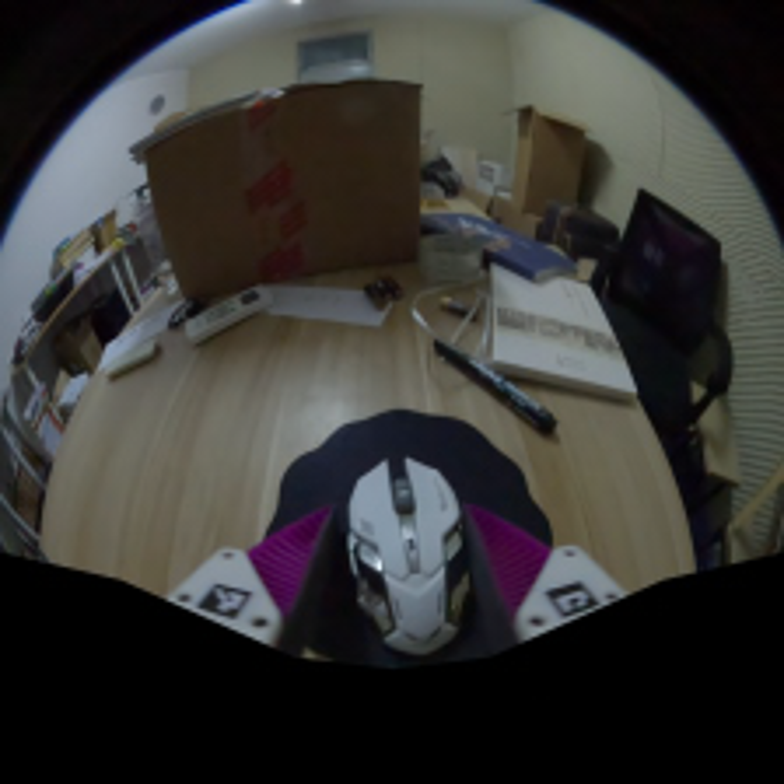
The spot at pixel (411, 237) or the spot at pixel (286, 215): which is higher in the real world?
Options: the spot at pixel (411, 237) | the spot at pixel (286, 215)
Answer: the spot at pixel (286, 215)
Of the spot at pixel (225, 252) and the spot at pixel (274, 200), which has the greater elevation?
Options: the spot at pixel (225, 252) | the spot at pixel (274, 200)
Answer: the spot at pixel (274, 200)
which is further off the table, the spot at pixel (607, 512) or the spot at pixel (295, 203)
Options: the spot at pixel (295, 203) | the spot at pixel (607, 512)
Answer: the spot at pixel (295, 203)
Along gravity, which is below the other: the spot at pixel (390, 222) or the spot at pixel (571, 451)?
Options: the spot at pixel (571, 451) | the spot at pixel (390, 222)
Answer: the spot at pixel (571, 451)
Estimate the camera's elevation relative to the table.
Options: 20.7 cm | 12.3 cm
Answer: 20.7 cm
